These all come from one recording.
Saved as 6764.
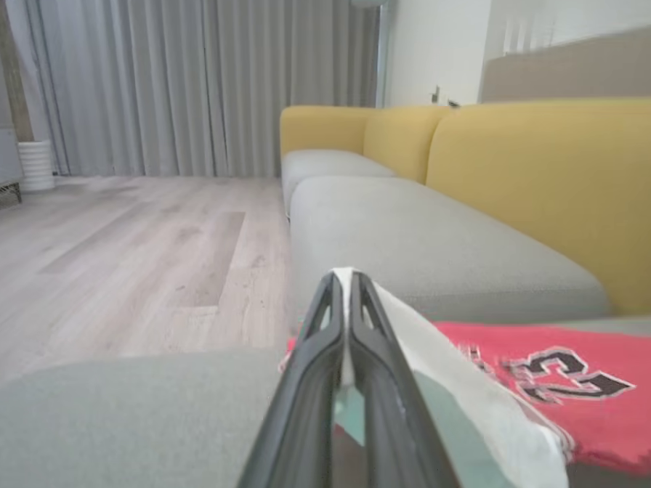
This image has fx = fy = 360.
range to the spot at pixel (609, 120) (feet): 2.3
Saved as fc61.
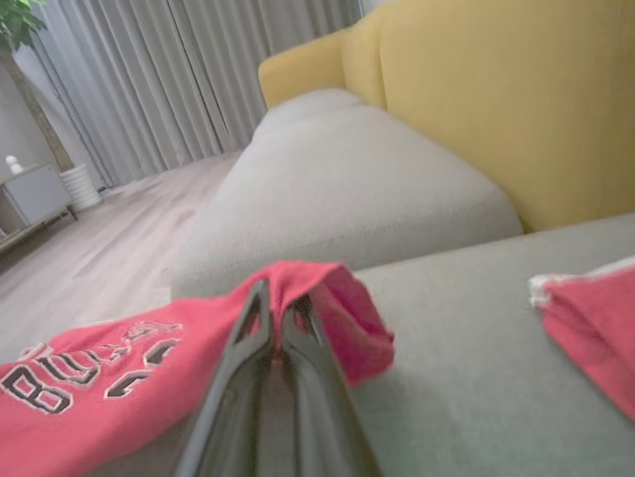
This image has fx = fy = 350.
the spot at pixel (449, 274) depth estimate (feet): 1.0
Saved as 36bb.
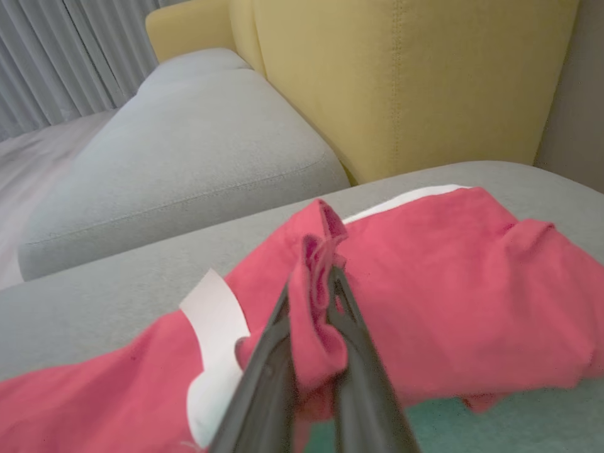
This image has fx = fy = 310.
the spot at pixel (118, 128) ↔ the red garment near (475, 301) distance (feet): 3.0
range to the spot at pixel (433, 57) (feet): 1.3
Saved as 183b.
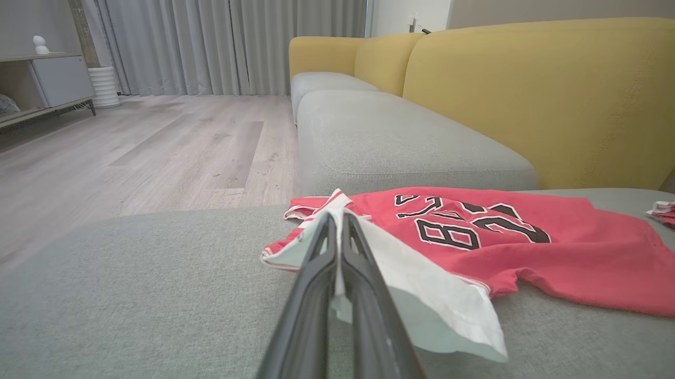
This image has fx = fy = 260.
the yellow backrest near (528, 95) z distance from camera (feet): 2.3
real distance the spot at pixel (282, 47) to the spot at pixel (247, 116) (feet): 4.4
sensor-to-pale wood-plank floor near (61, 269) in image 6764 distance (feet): 4.6
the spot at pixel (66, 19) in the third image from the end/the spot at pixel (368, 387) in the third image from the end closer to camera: spot at pixel (368, 387) in the third image from the end
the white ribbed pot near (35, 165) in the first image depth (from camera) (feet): 8.3
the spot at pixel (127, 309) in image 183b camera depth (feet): 0.6
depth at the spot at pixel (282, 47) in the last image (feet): 9.9
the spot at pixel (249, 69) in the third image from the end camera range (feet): 10.5
